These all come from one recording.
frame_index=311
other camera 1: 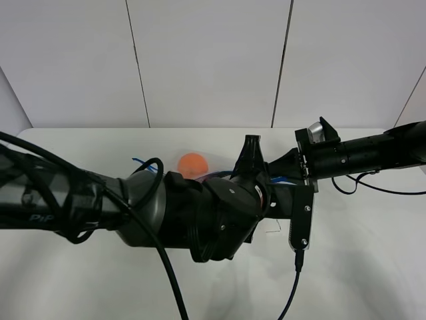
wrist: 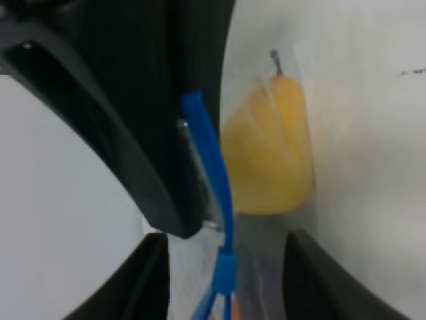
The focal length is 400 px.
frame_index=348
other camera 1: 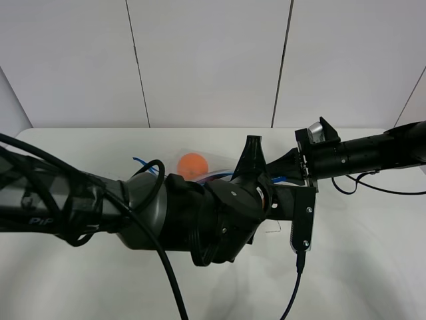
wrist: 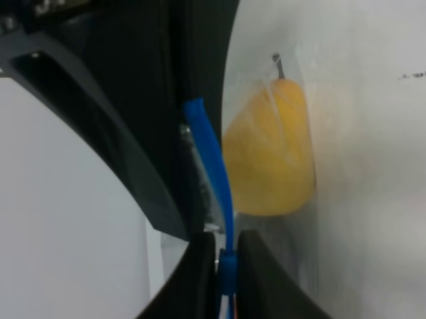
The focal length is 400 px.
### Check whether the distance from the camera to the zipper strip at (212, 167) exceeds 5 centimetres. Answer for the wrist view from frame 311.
Yes.

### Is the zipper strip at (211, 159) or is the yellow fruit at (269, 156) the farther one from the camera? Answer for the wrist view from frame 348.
The yellow fruit.

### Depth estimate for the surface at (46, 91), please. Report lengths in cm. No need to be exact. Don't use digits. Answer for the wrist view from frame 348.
Eleven centimetres.

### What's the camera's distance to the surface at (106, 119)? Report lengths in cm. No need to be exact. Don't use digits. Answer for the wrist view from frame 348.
Eleven centimetres.

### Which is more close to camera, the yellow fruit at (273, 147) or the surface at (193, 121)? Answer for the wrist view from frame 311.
The surface at (193, 121).

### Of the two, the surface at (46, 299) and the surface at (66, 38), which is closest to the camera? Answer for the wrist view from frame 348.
The surface at (66, 38).

